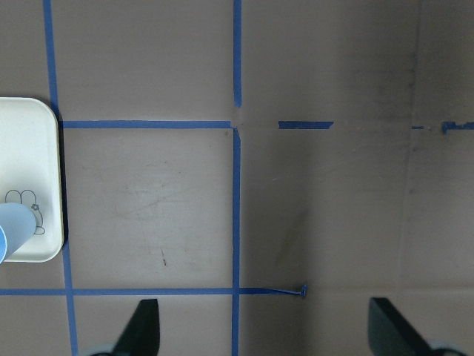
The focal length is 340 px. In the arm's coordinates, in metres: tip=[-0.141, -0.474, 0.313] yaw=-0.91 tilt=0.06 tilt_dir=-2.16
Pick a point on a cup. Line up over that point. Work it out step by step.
Cup: pixel (17, 218)
Spot straight below the gripper: (243, 183)
Gap right in the image ≈ -0.290 m
Gap up in the image ≈ -0.034 m
Image right, in the arm's axes = (cos(yaw), sin(yaw)) = (cos(-0.91), sin(-0.91)) = (0.614, -0.790)
Image up, in the arm's axes = (-sin(yaw), cos(yaw)) = (0.790, 0.614)
Move = gap right × image right + gap up × image up = -0.290 × (0.614, -0.790) + (-0.034) × (0.790, 0.614) = (-0.205, 0.208) m
Target = tip + move = (-0.141, -0.474) + (-0.205, 0.208) = (-0.346, -0.266) m
Length of the move = √((-0.205)² + 0.208²) = 0.292 m
Already lined up (within 0.02 m)? 0.292 ≥ 0.02, so no
